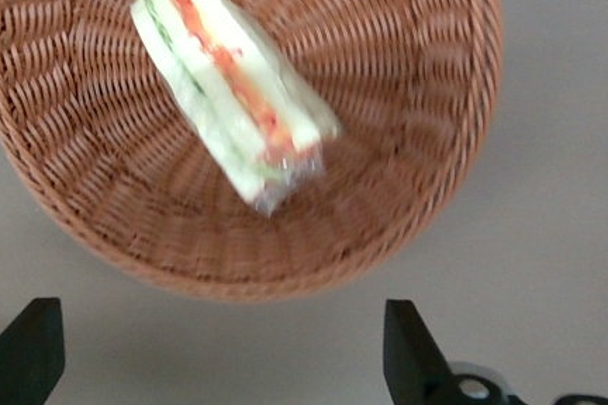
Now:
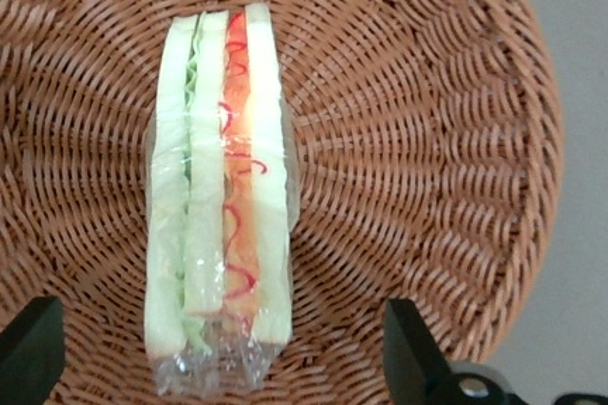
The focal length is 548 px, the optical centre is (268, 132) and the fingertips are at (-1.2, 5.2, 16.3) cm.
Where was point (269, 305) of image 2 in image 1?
[292, 125]
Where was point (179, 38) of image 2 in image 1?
[140, 14]
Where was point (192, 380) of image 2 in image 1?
[284, 198]
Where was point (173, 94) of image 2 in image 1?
[160, 50]
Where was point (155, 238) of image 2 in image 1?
[206, 139]
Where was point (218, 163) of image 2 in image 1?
[213, 71]
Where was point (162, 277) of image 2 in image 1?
[224, 157]
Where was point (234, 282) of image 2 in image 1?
[266, 128]
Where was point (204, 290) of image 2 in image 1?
[252, 145]
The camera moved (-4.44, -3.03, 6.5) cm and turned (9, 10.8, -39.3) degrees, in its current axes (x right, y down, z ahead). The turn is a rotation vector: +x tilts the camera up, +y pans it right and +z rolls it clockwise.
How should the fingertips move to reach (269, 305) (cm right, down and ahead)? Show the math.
Match in image 1: (292, 125)
Lens distortion: small
Corrected for the turn = (292, 125) rotated by (-9, -10.8, 39.3) degrees = (166, 188)
Parallax in y = 188 − 305 = -117 px
Pixels from centre = 188 − 132 = 56 px
Depth = (focal length × move down − pixels from centre × move ahead) / parallax = (548 × (-3.03) − 56 × 6.5) / (-117) = (-1660.44 − 364) / (-117) = -2024.44 / (-117) = 17.3 cm
Right of the camera = (x − centre x) × depth / focal length = (269 − 268) × 17.3 / 548 = 0.0 cm
Down from the camera = (y − centre y) × depth / focal length = (305 − 132) × 17.3 / 548 = 5.5 cm
Offset = (right, down, depth) − fingertips = (0.0, 5.5, 17.3) − (-1.2, 5.2, 16.3) = (1.2, 0.3, 1.0) cm
If I closed now, would that point be between the fingertips? maybe
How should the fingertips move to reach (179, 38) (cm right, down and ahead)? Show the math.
Match in image 1: (140, 14)
Lens distortion: small
Corrected for the turn = (140, 14) rotated by (-9, -10.8, 39.3) degrees = (119, 3)
Parallax in x = 119 − 179 = -60 px
Pixels from centre = 119 − 268 = -149 px
Depth = (focal length × move right − pixels from centre × move ahead) / parallax = (548 × (-4.44) − (-149) × 6.5) / (-60) = (-2433.12 − (-968.5)) / (-60) = -1464.62 / (-60) = 24.4 cm
Right of the camera = (x − centre x) × depth / focal length = (179 − 268) × 24.4 / 548 = -4.0 cm
Down from the camera = (y − centre y) × depth / focal length = (38 − 132) × 24.4 / 548 = -4.2 cm
Offset = (right, down, depth) − fingertips = (-4.0, -4.2, 24.4) − (-1.2, 5.2, 16.3) = (-2.8, -9.4, 8.1) cm
If I closed now, would that point be between the fingertips? no
